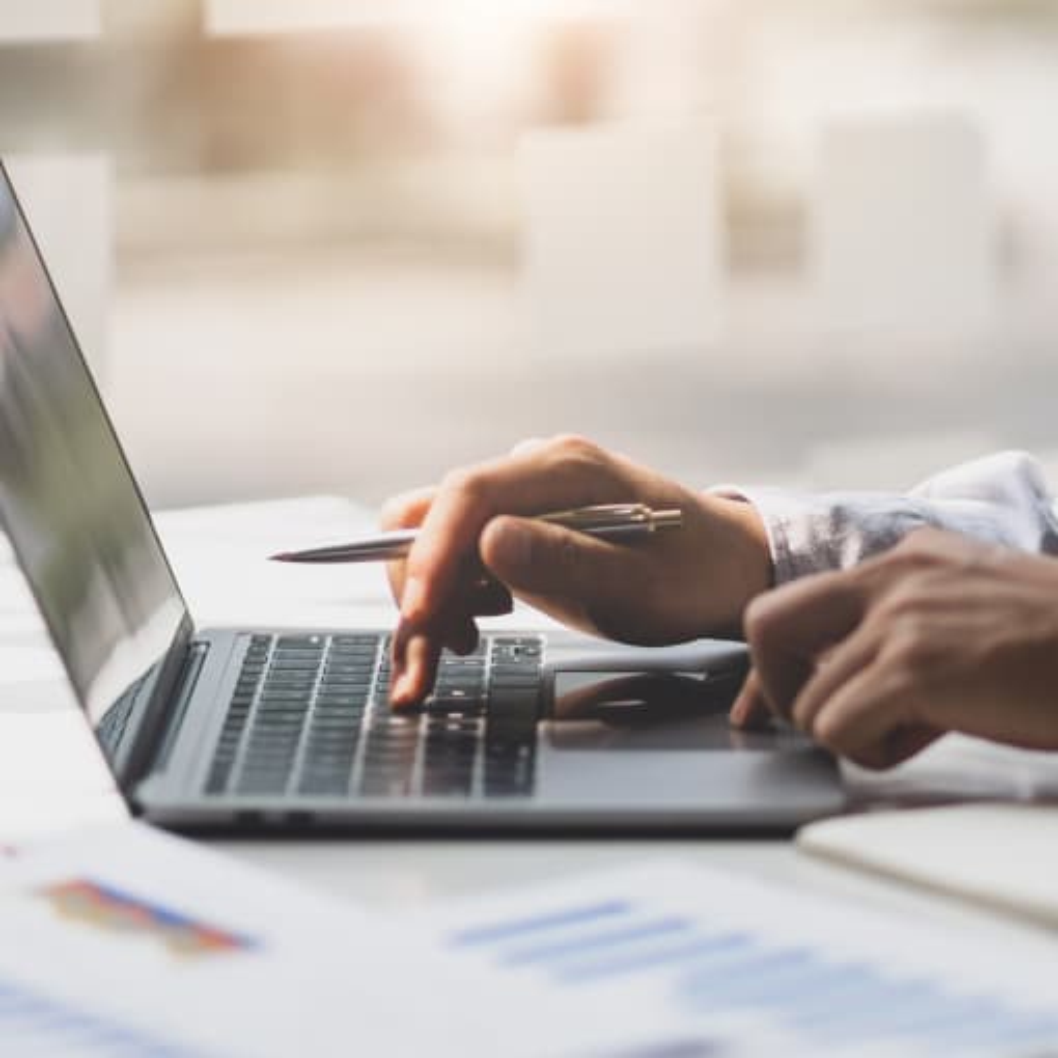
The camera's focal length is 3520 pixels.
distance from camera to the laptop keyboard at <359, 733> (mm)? 1099 millimeters
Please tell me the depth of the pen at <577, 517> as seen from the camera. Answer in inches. 47.4 inches
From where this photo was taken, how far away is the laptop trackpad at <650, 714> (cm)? 113.3 centimeters
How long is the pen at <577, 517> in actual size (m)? 0.142 meters
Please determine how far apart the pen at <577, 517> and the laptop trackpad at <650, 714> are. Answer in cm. 9.9 centimeters
